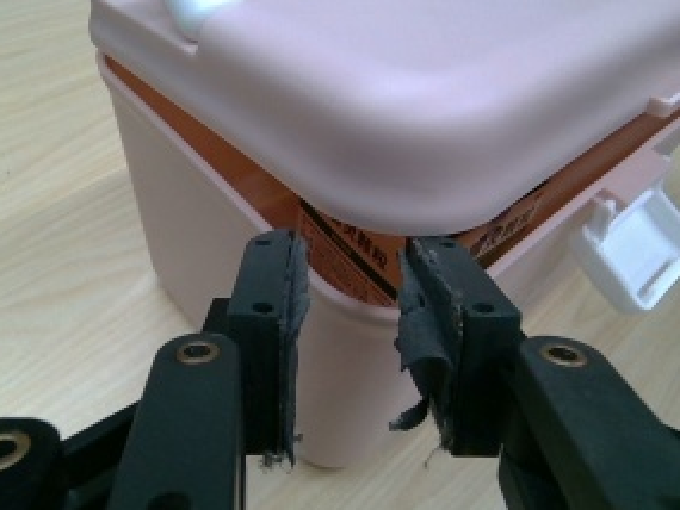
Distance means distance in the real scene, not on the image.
est. distance pixel column 172, row 239 to pixel column 316, row 232 ... 7.2 centimetres.
nearer of pixel column 32, row 198 and pixel column 172, row 239 ... Pixel column 172, row 239.
depth of pixel column 144, row 358 ... 23.8 centimetres.
pixel column 316, row 232 vs pixel column 268, row 489 closest ... Pixel column 268, row 489.
